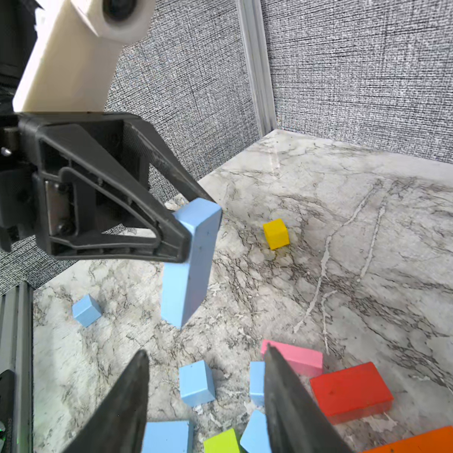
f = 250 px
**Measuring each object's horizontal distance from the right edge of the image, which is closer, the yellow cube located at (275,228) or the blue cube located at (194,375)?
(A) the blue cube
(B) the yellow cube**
(B)

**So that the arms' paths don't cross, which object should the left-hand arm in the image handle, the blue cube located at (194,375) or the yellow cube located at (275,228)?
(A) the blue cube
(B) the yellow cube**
(A)

